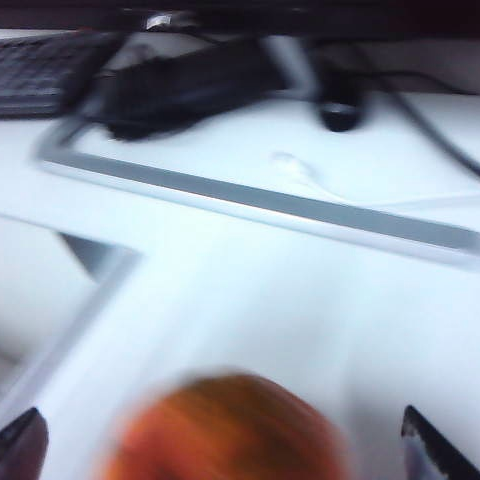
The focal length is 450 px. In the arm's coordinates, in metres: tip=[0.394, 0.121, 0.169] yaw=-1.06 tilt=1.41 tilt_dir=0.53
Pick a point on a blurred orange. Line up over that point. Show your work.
Blurred orange: pixel (231, 425)
Going straight down, the gripper lands at: (237, 450)
Offset right in the image ~ -0.002 m
Offset up in the image ~ 0.005 m
Image right, in the arm's axes = (cos(yaw), sin(yaw)) = (cos(-1.06), sin(-1.06)) = (0.489, -0.872)
Image up, in the arm's axes = (-sin(yaw), cos(yaw)) = (0.872, 0.489)
Move = offset right * image right + offset up * image up = -0.002 * (0.489, -0.872) + 0.005 * (0.872, 0.489) = (0.003, 0.004) m
New position = tip + move = (0.394, 0.121) + (0.003, 0.004) = (0.397, 0.125) m
Length of the move = sqrt(0.003**2 + 0.004**2) = 0.005 m
Already lined up (within 0.02 m)? 0.005 < 0.02, so yes
